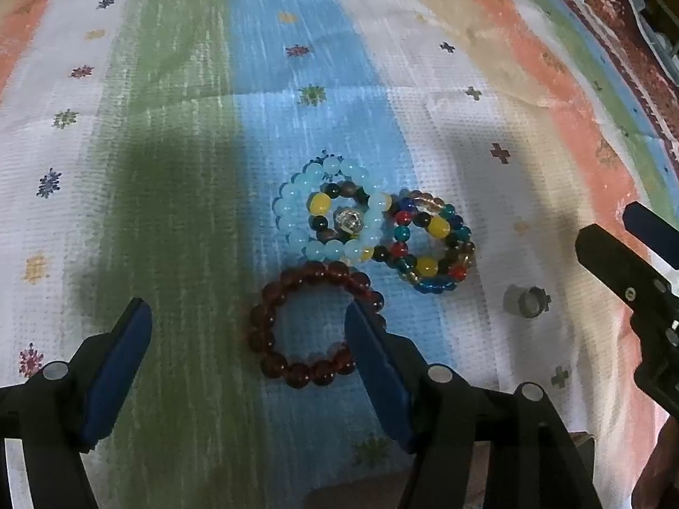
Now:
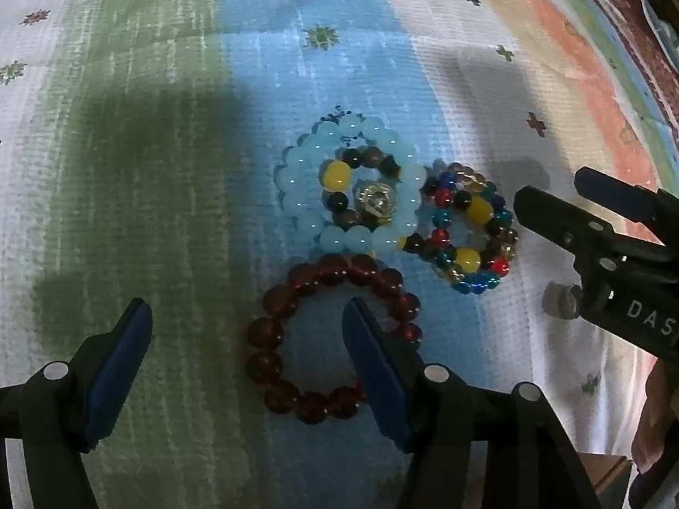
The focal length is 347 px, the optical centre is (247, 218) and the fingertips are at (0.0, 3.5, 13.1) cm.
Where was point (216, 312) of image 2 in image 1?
[227, 301]
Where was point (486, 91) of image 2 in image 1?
[452, 129]
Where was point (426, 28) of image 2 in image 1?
[402, 79]
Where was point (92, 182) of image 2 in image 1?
[138, 208]
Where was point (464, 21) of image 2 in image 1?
[437, 69]
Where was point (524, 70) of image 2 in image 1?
[491, 107]
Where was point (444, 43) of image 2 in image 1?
[417, 91]
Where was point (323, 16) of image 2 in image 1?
[315, 76]
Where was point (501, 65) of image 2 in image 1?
[469, 104]
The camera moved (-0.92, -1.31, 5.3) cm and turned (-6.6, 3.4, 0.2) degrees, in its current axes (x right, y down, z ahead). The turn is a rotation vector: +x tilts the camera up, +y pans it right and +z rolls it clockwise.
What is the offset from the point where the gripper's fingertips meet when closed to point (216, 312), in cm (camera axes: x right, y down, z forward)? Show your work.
Match in image 1: (227, 301)
Lens distortion: small
Corrected for the turn = (227, 301) rotated by (6.6, -3.4, -0.2) degrees = (207, 260)
Parallax in y = 260 − 312 = -52 px
Pixels from centre = 260 − 218 = 42 px
Depth = (focal length × move down − pixels from centre × move ahead) ÷ parallax = (347 × (-1.31) − 42 × 5.3) ÷ (-52) = (-454.57 − 222.6) ÷ (-52) = -677.17 ÷ (-52) = 13.0 cm
Right of the camera = (x − centre x) × depth ÷ focal length = (216 − 247) × 13.0 ÷ 347 = -1.2 cm
Down from the camera = (y − centre y) × depth ÷ focal length = (312 − 218) × 13.0 ÷ 347 = 3.5 cm
From the fingertips = (right, down, depth) − fingertips = (-1.2, 3.5, 13.0) − (0.0, 3.5, 13.1) = (-1.2, 0.0, -0.1) cm
If I closed now, would that point be between the fingertips? yes
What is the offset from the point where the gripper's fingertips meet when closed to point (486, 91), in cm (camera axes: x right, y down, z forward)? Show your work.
Match in image 1: (452, 129)
Lens distortion: too large to triangulate
Depth by eye ≈ 16.9 cm
Right of the camera ≈ 15.0 cm
Down from the camera ≈ -8.0 cm
From the fingertips = (right, down, depth) − fingertips = (15.0, -8.0, 16.9) − (0.0, 3.5, 13.1) = (15.0, -11.5, 3.8) cm
If I closed now, would that point be between the fingertips? no
